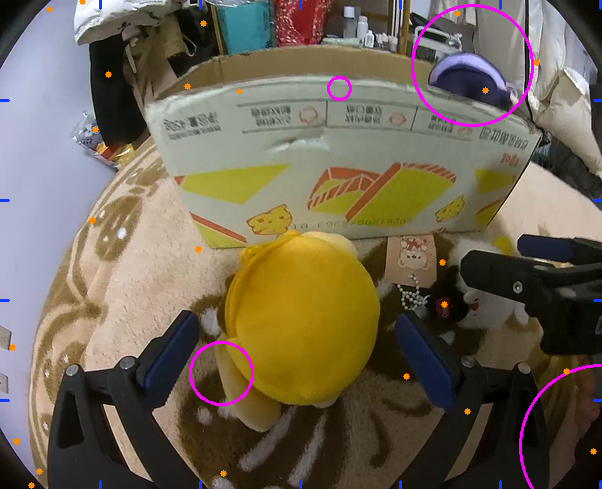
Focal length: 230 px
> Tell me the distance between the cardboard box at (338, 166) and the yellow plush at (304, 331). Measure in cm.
7.8
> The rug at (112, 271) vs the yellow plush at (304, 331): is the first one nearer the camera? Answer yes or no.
no
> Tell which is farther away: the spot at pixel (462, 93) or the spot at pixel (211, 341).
spot at pixel (211, 341)
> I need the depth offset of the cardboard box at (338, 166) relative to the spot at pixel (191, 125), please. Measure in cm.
2.6
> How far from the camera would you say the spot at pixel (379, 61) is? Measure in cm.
16.3
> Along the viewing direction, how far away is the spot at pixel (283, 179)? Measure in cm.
11.3
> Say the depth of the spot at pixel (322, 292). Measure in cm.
10.5
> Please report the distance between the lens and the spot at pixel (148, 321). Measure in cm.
13.9
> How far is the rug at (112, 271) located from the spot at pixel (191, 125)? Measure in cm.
17.4
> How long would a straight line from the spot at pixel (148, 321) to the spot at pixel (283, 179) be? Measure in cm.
13.8
